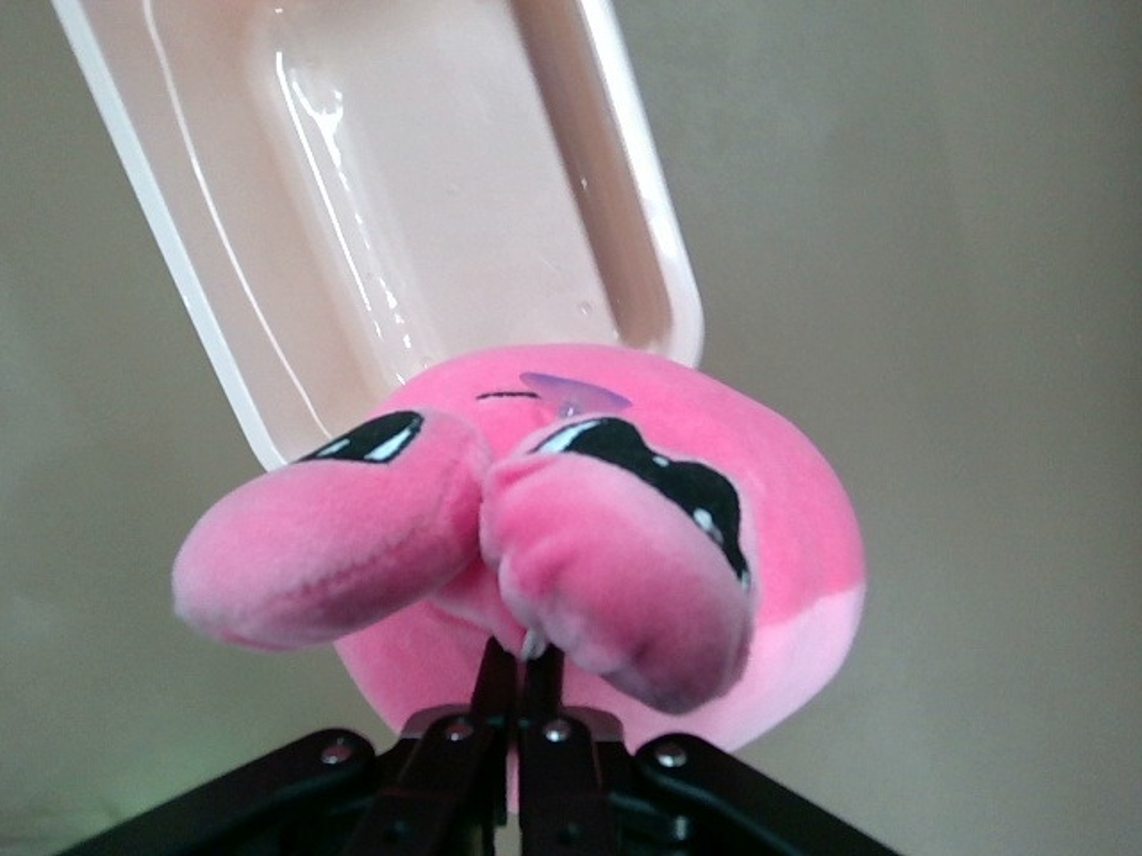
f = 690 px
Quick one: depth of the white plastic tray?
18.2 inches.

